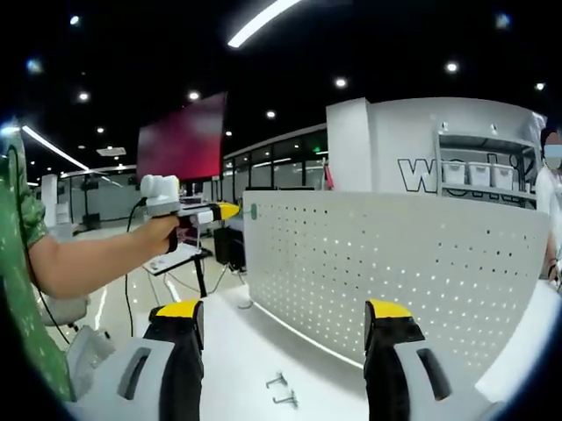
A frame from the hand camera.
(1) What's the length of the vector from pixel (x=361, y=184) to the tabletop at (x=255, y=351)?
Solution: Looks like 8 feet.
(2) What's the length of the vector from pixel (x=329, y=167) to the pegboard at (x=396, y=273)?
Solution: Looks like 9 feet.
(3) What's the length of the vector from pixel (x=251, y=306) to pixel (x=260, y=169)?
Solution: Looks like 16 feet.
